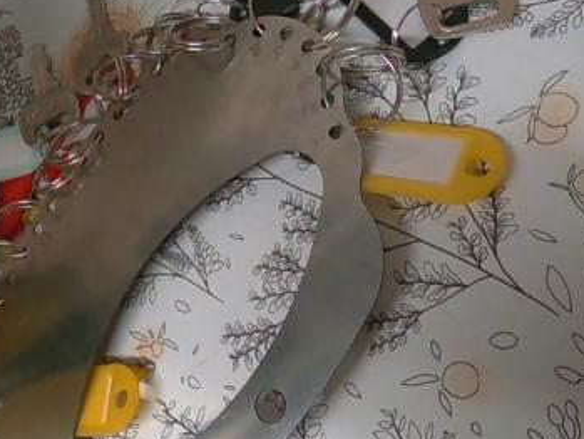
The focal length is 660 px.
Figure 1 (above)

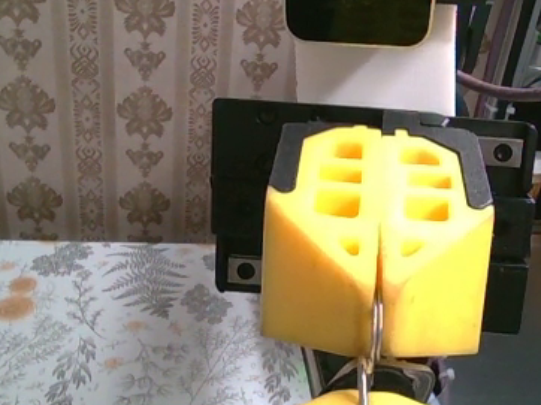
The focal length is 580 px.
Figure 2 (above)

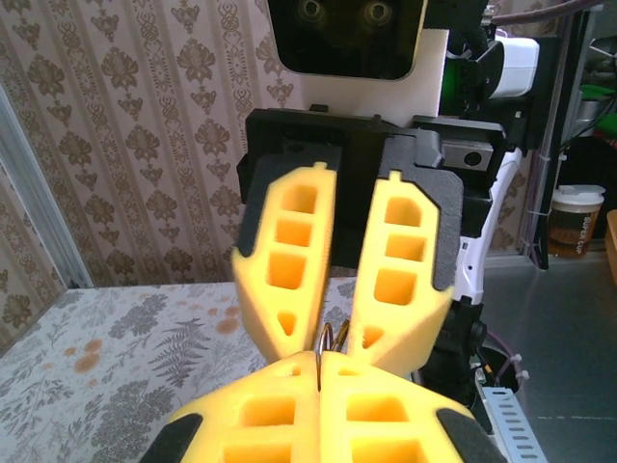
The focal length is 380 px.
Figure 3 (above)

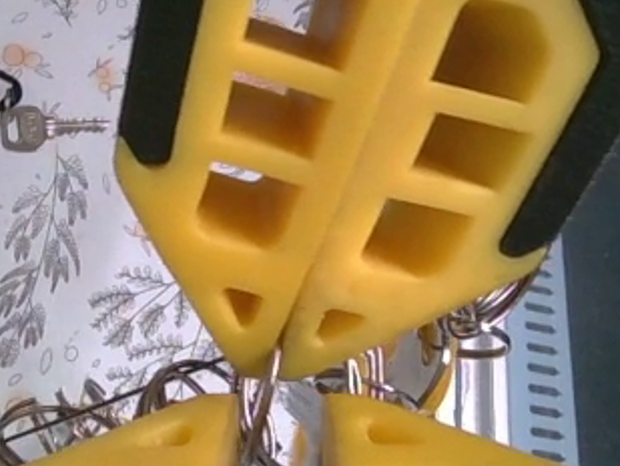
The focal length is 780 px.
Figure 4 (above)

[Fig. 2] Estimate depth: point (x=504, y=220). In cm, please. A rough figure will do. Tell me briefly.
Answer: About 17 centimetres from the camera.
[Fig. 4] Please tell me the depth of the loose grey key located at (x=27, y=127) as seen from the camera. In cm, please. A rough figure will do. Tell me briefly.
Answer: I'd estimate 38 centimetres.
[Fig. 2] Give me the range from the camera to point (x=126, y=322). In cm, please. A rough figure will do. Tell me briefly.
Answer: 66 centimetres, roughly.
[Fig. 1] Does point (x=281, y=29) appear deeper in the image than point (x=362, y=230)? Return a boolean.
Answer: true
